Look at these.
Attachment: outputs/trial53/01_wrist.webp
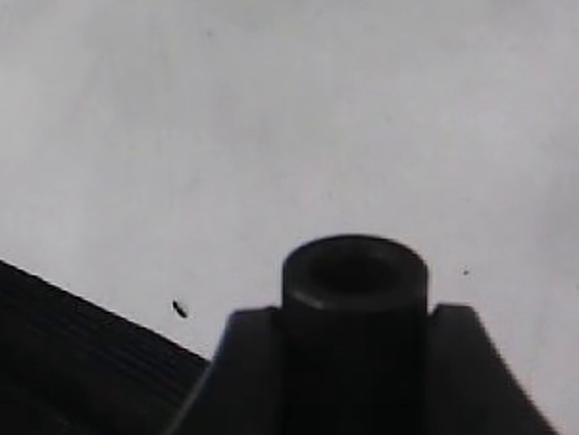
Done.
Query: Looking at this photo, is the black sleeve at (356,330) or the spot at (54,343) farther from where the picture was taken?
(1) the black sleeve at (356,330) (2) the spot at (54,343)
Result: 2
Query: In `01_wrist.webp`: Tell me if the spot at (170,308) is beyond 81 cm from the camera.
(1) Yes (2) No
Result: 2
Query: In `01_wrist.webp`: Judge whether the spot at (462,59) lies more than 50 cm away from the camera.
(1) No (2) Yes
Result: 1
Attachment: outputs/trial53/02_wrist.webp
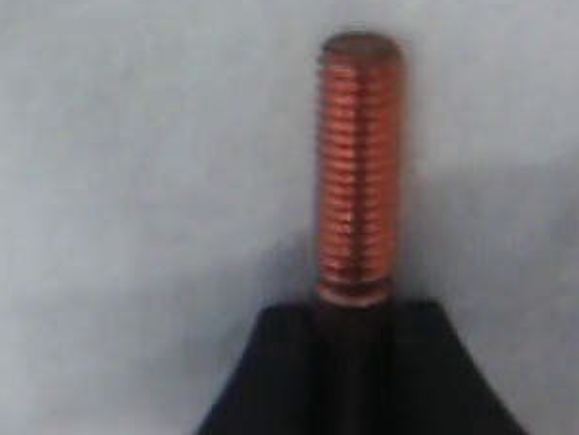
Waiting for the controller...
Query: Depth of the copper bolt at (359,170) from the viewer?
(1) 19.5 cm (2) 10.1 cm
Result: 2
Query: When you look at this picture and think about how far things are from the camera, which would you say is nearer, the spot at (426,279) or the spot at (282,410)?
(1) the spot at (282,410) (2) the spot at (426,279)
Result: 1
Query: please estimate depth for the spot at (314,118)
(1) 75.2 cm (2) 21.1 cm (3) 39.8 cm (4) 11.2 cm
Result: 4
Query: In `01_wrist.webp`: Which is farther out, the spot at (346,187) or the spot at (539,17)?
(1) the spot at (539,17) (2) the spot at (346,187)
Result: 2
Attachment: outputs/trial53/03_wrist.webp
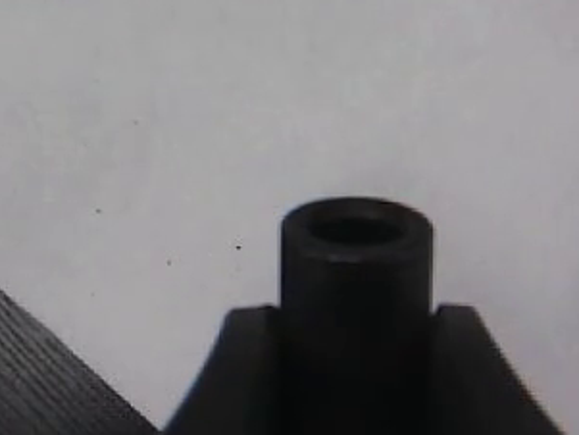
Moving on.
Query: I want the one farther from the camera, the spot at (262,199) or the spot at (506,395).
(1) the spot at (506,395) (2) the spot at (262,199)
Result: 2
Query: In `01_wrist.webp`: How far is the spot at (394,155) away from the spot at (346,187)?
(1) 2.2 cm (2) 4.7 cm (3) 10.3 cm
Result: 1
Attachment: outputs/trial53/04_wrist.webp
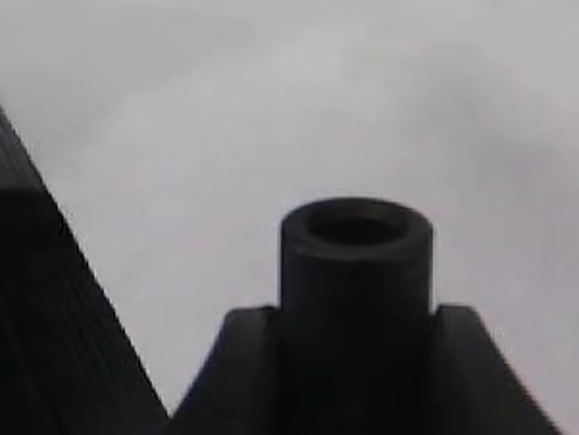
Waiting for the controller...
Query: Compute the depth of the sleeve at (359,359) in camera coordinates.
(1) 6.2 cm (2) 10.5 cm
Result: 2
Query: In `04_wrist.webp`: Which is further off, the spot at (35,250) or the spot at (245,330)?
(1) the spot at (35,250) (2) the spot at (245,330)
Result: 1
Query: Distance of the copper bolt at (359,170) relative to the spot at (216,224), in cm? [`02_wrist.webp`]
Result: 2.6 cm
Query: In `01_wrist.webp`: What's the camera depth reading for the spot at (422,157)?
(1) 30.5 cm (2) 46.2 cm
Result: 1
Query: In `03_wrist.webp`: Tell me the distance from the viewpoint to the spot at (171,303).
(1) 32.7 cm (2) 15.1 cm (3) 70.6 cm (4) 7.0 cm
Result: 1
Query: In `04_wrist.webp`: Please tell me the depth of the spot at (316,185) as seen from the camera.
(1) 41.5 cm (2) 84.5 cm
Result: 1
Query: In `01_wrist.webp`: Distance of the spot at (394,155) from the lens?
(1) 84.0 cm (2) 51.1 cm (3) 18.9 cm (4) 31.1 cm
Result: 4
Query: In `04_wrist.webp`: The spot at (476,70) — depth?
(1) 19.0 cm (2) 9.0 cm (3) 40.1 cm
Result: 3
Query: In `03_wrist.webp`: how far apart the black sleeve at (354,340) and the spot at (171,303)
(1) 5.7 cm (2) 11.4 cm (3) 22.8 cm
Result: 3
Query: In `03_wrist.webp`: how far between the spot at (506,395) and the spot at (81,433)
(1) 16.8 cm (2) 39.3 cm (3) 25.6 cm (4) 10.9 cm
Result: 3
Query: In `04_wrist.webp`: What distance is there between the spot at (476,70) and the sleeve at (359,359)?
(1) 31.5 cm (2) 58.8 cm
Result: 1
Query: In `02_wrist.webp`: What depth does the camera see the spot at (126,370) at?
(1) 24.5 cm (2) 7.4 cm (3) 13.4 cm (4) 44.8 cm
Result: 3
